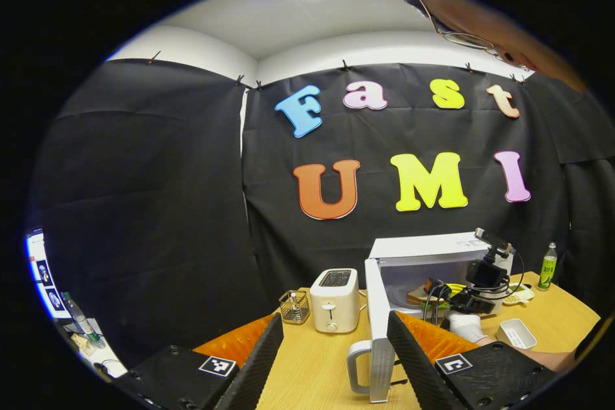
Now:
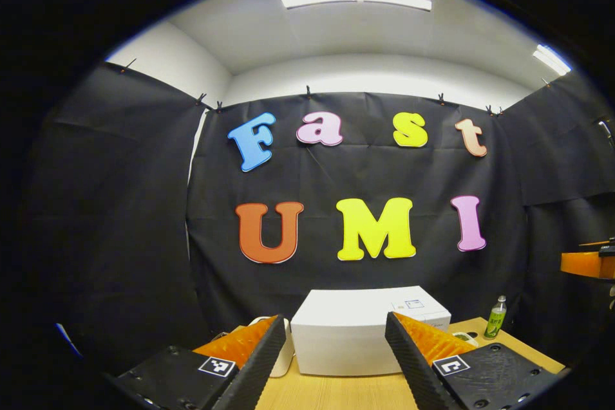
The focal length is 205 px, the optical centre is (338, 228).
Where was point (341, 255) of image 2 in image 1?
[399, 206]
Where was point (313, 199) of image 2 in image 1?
[368, 156]
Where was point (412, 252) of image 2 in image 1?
[464, 202]
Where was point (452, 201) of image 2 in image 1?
[495, 155]
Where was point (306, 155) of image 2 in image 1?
[355, 119]
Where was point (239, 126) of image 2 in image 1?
[284, 99]
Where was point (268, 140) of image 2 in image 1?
[316, 108]
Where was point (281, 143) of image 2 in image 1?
[330, 110]
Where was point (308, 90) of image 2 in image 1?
[344, 63]
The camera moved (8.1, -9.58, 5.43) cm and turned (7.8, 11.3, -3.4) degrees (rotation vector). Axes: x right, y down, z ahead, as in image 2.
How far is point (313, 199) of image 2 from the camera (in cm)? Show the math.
In image 1: (368, 156)
Lens distortion: too large to triangulate
Depth by eye ≈ 84.2 cm
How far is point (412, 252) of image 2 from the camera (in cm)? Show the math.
In image 1: (464, 202)
Lens distortion: too large to triangulate
Depth by eye ≈ 84.8 cm
